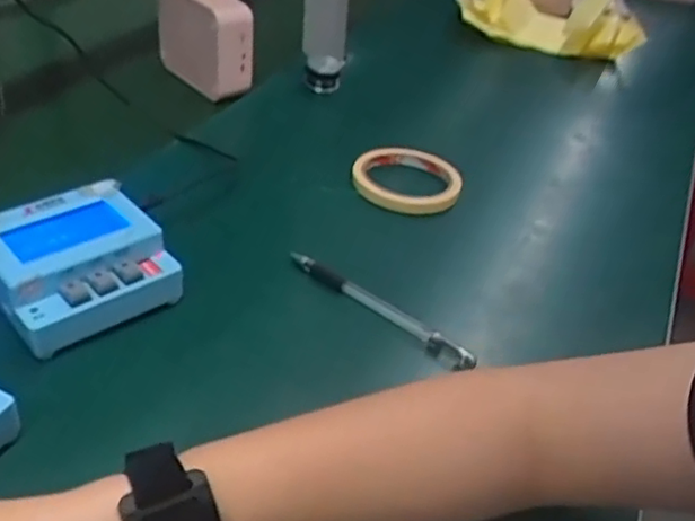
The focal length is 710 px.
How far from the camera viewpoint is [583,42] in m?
0.91

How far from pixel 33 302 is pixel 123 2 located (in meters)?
0.97

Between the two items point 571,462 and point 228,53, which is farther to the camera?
point 228,53

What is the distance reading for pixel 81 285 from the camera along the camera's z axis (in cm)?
43.7

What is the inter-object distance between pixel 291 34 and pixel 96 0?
41.5 centimetres

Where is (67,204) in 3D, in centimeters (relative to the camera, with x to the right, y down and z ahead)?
(-19.0, -3.8, 48.2)

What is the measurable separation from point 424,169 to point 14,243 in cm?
36.2

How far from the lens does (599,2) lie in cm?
95.9

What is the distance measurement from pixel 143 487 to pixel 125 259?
0.683 feet

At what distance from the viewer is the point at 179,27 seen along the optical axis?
2.529ft

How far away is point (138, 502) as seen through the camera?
27.3cm

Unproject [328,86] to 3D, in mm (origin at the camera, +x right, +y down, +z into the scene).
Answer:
(-20, -188, 769)

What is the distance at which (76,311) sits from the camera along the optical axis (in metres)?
0.43

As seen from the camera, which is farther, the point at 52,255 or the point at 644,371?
the point at 52,255

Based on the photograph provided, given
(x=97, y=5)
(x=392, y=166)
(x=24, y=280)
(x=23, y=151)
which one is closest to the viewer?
(x=24, y=280)

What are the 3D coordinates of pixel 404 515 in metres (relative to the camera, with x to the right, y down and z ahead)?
(0.026, 0.119, 0.330)

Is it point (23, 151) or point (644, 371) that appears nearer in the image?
point (644, 371)

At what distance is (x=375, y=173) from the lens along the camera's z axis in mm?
663

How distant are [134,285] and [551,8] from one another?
81.0 centimetres

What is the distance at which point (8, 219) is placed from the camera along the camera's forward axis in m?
0.46

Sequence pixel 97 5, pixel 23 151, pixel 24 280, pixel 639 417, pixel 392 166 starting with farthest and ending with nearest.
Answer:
pixel 97 5, pixel 23 151, pixel 392 166, pixel 24 280, pixel 639 417

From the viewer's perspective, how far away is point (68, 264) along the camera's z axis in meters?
0.43

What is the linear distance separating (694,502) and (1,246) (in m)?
0.40
